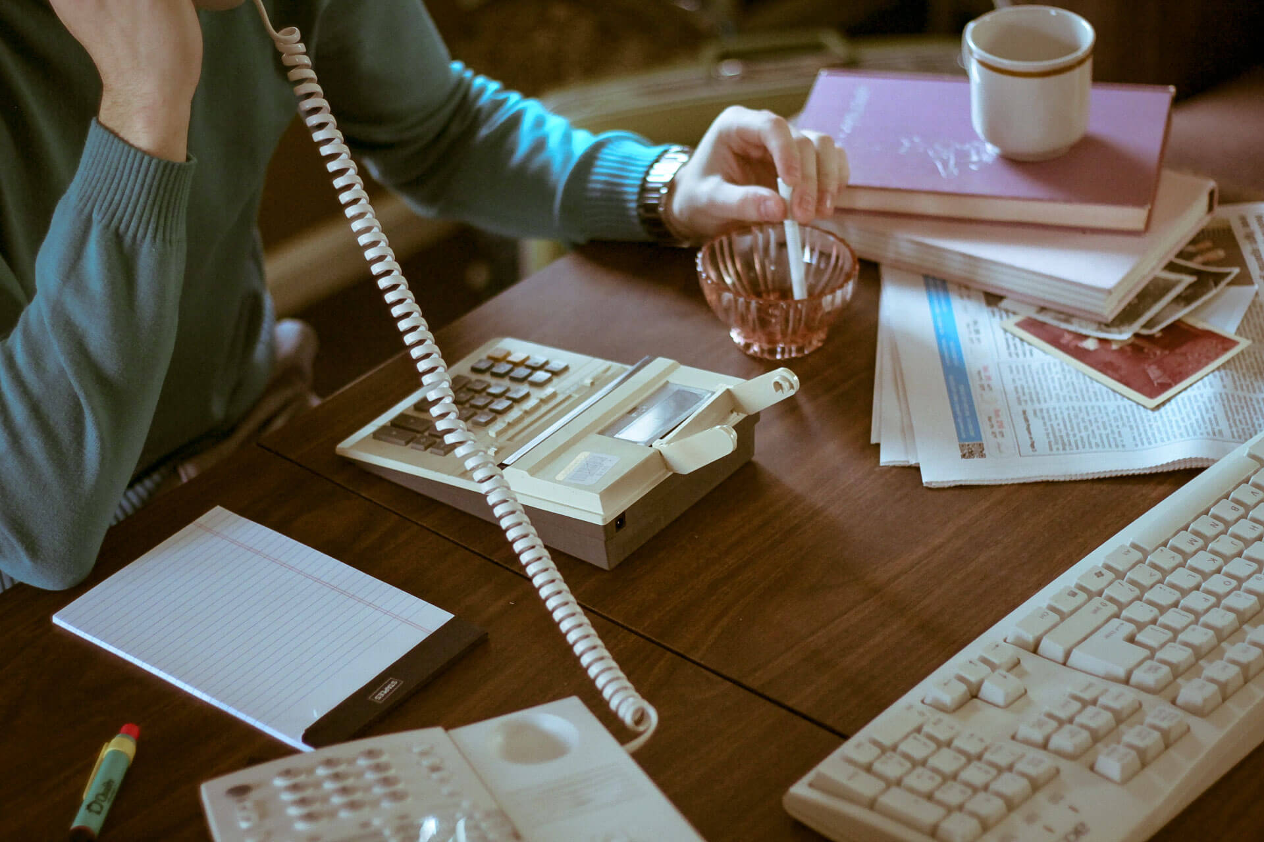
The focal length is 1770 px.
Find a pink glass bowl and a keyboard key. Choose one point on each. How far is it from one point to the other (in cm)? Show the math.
Pink glass bowl: pixel (769, 289), depth ~ 110.1 cm
Keyboard key: pixel (1108, 653), depth ~ 81.5 cm
Offset in the image plane ~ 23.2 cm
Depth offset = 110.1 - 81.5 = 28.6 cm
Straight-line distance = sqrt(offset in the image plane**2 + depth offset**2) = sqrt(23.2**2 + 28.6**2) = 36.8 cm
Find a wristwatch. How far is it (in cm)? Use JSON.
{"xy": [660, 195], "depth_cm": 116.4}
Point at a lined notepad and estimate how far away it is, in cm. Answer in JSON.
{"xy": [254, 621], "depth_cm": 90.7}
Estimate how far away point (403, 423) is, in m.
1.006
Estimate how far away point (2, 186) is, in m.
1.043
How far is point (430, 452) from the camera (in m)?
0.980
